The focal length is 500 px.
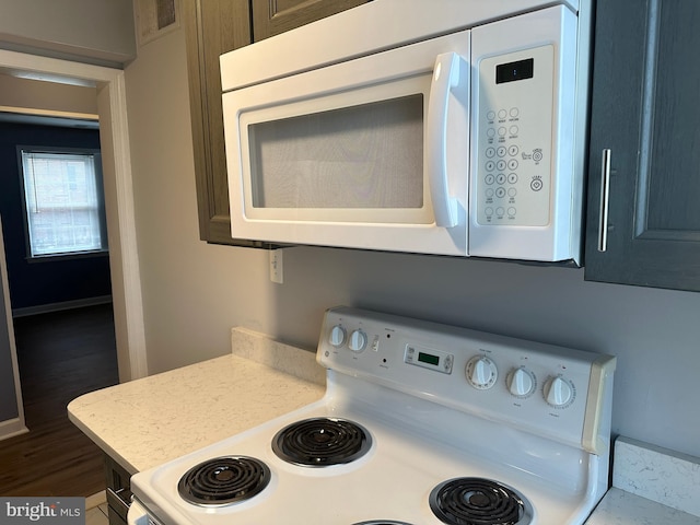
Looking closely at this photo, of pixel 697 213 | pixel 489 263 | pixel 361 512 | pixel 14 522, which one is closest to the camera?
pixel 697 213

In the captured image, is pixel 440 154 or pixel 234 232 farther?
pixel 234 232

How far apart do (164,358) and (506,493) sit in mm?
1804

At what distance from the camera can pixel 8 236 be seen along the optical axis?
587cm

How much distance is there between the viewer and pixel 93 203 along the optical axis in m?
6.47

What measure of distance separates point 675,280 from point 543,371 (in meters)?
0.39

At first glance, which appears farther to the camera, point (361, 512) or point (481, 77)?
point (361, 512)

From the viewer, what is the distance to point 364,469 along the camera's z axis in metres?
1.06

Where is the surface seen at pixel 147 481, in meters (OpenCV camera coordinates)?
(-0.40, 0.43, 0.99)

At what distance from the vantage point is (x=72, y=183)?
630 centimetres

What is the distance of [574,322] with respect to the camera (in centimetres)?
102

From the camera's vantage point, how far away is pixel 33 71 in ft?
6.78

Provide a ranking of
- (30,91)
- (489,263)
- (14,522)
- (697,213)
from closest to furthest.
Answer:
(697,213)
(489,263)
(14,522)
(30,91)

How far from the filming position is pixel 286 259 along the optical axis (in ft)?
5.35

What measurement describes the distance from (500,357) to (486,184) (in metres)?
0.45

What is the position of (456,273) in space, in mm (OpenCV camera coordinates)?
(254, 27, 1200)

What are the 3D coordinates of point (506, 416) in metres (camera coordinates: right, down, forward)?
(0.31, 0.31, 1.00)

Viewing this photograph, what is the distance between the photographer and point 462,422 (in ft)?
3.65

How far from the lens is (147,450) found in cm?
114

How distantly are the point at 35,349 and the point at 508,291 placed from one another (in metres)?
4.97

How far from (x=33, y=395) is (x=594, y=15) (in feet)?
13.7

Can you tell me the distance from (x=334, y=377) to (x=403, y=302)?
0.27 metres

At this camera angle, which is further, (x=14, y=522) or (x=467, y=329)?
(x=14, y=522)
